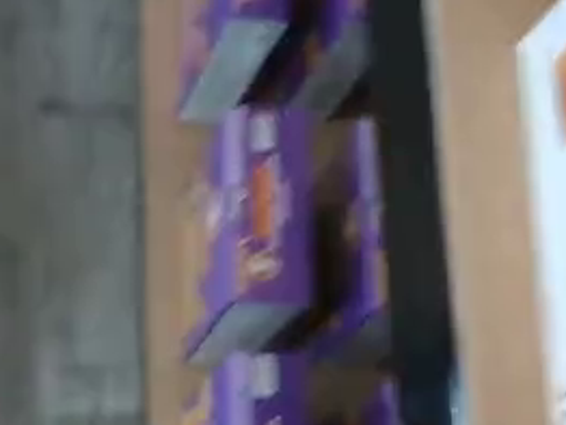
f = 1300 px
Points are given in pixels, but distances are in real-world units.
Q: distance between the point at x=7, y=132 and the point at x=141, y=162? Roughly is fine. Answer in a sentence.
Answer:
The actual distance between the point at x=7, y=132 and the point at x=141, y=162 is close to 13 cm.
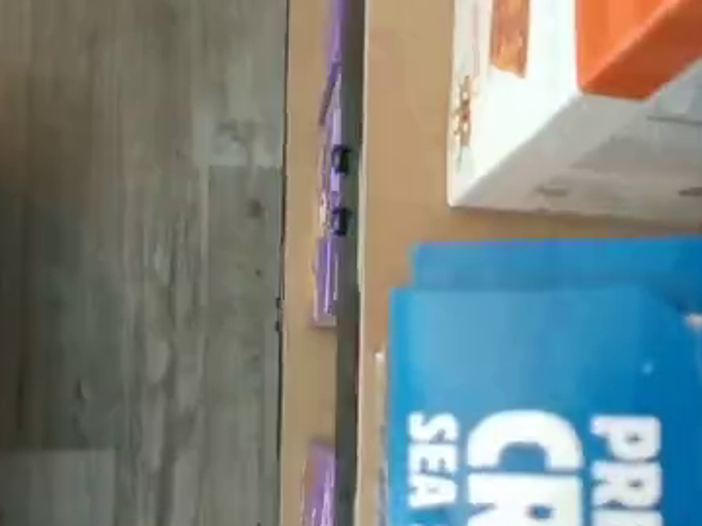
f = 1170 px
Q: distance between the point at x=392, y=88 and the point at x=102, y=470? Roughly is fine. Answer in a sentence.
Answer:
The actual distance between the point at x=392, y=88 and the point at x=102, y=470 is close to 75 cm.
